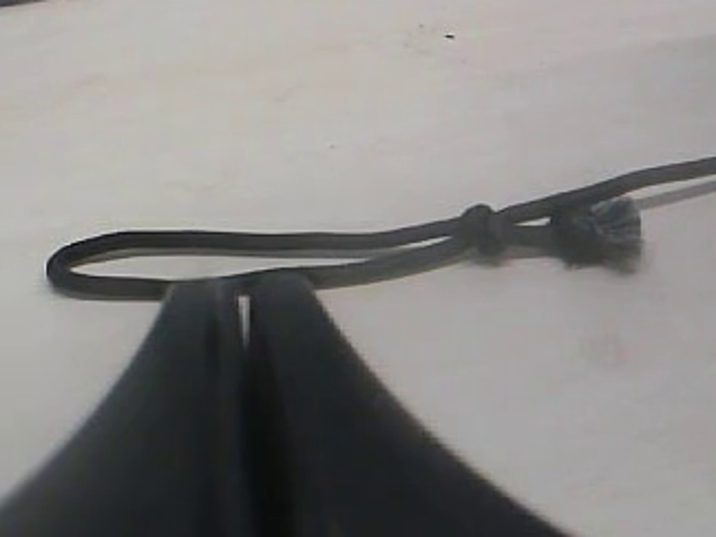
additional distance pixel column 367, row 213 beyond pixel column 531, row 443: 94 mm
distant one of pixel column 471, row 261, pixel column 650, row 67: pixel column 650, row 67
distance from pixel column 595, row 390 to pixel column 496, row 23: 266 mm
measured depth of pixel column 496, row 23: 576 mm
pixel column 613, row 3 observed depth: 588 mm
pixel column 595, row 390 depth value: 369 mm
